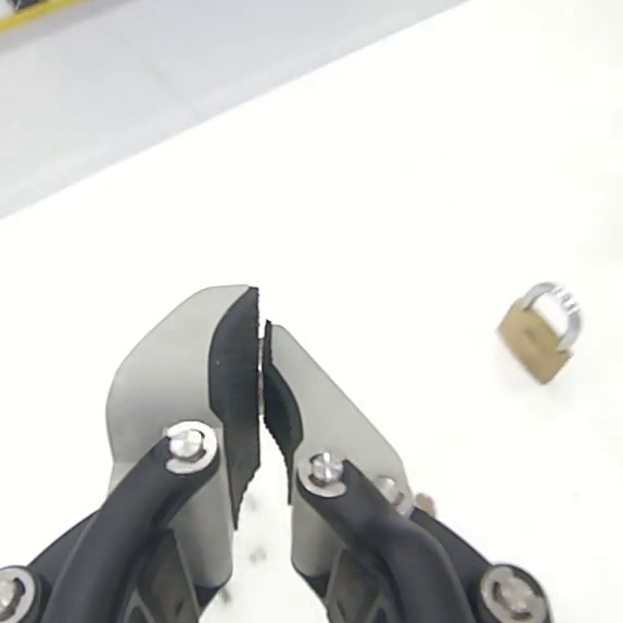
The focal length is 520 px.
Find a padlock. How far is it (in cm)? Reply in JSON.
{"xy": [542, 335], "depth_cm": 29.5}
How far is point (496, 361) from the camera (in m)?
0.328
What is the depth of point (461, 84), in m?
0.454
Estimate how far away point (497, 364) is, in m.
0.327
